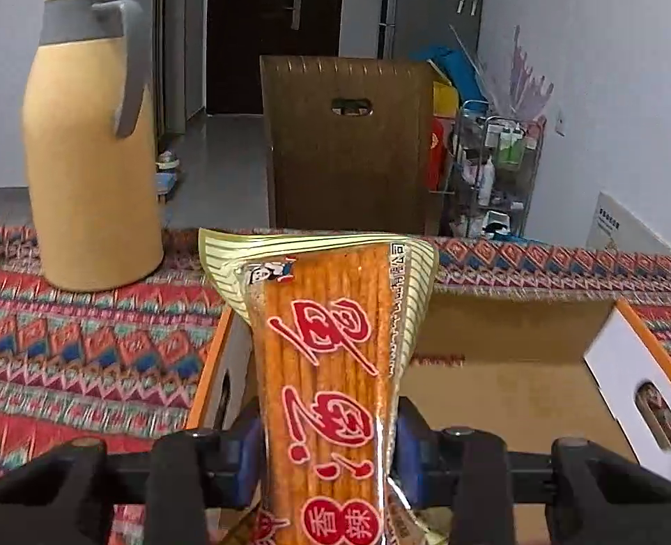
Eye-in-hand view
(1) Camera distance of point column 529, row 493? Roughly is fine.
Solution: Seen from the camera, point column 529, row 493 lies at a depth of 4 in.
(2) At what distance from the camera does point column 52, row 185 appear? Roughly is fine.
Solution: Seen from the camera, point column 52, row 185 lies at a depth of 17 in.
(3) Camera distance of point column 654, row 125? Roughly is fine.
Solution: The picture puts point column 654, row 125 at a depth of 47 in.
(4) Please report the distance between the lens and point column 165, row 16. Roughly is fine.
Solution: The distance from the camera to point column 165, row 16 comes out to 129 in.
(5) What's the as-the-crow-flies distance from point column 165, row 16 to point column 654, row 125? Roughly is fine.
Solution: The distance from point column 165, row 16 to point column 654, row 125 is 129 in.
(6) Which is at less depth: point column 603, row 338 or point column 506, row 90?
Solution: Of point column 506, row 90 and point column 603, row 338, the one nearer the lens is point column 603, row 338.
(7) Give the depth of point column 120, row 159 relative to the camera. Roughly is fine.
Solution: In this image, the depth of point column 120, row 159 is roughly 18 in.
